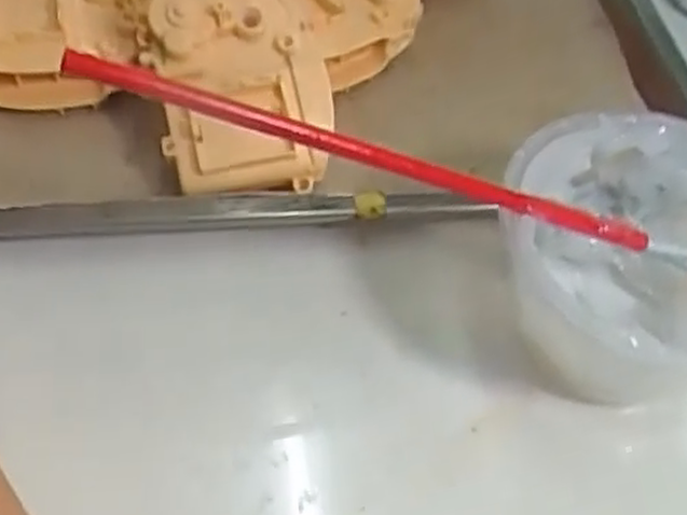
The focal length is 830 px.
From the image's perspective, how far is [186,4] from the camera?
1.089 feet

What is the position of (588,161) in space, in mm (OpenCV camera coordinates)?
(94, -37, 319)

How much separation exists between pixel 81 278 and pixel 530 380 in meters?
0.177

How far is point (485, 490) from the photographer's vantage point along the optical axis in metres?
0.287

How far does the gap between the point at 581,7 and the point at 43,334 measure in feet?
1.049

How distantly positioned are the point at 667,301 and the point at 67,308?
23.8cm

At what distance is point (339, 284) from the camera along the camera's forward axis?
12.97 inches

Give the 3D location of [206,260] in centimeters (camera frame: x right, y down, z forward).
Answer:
(-5.5, 0.1, 33.3)

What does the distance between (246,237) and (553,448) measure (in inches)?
5.71

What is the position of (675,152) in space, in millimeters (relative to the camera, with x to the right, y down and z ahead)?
(127, -40, 317)

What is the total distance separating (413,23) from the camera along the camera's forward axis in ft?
1.283

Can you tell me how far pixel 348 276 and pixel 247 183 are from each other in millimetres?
56

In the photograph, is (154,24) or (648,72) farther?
(648,72)

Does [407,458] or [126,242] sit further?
[126,242]

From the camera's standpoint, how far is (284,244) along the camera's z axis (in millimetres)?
342

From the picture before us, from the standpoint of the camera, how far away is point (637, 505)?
287mm

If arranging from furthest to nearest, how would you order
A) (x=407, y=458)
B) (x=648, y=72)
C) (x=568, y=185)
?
(x=648, y=72)
(x=568, y=185)
(x=407, y=458)

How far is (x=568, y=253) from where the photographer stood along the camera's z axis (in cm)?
34.3

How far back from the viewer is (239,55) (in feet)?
1.131

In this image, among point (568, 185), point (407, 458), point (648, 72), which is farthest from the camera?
point (648, 72)

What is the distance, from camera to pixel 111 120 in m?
0.366

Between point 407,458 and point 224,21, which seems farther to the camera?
point 224,21

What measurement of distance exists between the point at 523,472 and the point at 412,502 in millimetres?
42
